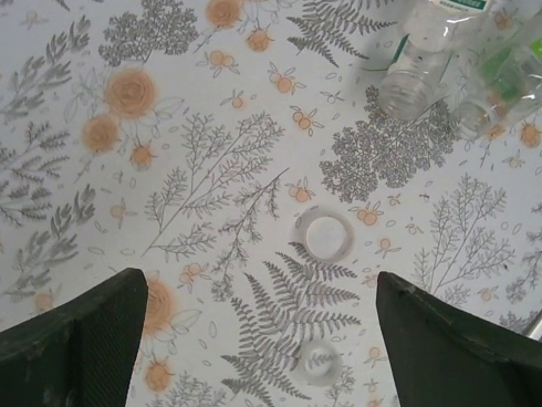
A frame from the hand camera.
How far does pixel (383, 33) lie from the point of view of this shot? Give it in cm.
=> roughly 38.7 centimetres
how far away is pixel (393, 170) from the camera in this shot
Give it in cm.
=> roughly 37.1 centimetres
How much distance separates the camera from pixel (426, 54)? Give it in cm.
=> roughly 33.8 centimetres
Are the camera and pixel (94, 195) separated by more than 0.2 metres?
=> yes
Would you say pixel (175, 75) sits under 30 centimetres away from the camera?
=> no
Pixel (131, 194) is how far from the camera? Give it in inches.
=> roughly 13.6 inches
